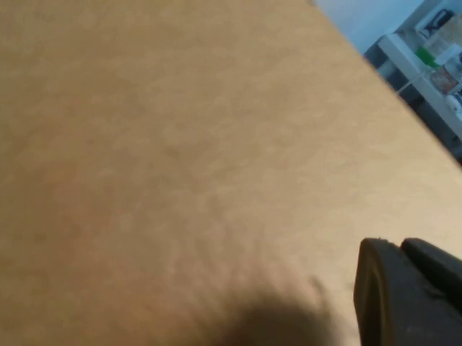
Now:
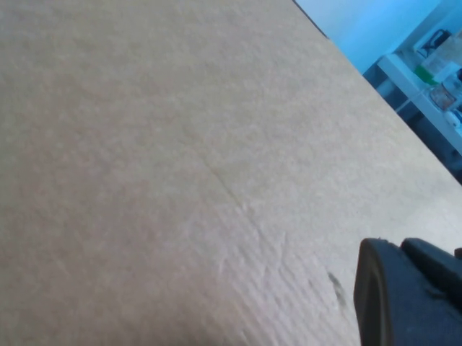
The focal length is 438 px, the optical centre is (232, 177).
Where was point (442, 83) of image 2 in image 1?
[443, 65]
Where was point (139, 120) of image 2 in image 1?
[73, 90]
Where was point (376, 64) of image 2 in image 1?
[376, 44]
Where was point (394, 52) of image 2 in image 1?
[395, 32]
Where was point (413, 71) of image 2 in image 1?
[415, 52]
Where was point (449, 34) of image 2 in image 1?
[452, 14]
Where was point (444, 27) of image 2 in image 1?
[447, 7]
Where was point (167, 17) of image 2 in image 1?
out of view
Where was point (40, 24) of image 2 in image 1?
out of view
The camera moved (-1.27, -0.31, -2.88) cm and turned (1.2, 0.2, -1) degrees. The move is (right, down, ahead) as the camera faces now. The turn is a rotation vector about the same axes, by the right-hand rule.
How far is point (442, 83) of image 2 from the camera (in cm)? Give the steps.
In image 1: (443, 65)
Lens distortion: small
With the camera's turn undone = (443, 65) rotated by (-1.2, -0.2, 1) degrees = (442, 79)
Shift in y = 79 - 83 = -4 px, too small to triangulate
Depth by eye ~ 110.6 cm
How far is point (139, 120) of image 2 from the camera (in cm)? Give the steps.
In image 1: (73, 90)
Lens distortion: small
With the camera's turn undone = (73, 90) rotated by (-1.2, -0.2, 1) degrees = (73, 97)
Shift in x = 73 - 139 = -66 px
Pixels from centre = 73 - 232 = -159 px
Depth = (focal length * move right - pixels from centre * move ahead) / shift = (438 * (-1.27) - (-159) * (-2.88)) / (-66) = (-556.26 - 457.92) / (-66) = -1014.18 / (-66) = 15.4 cm
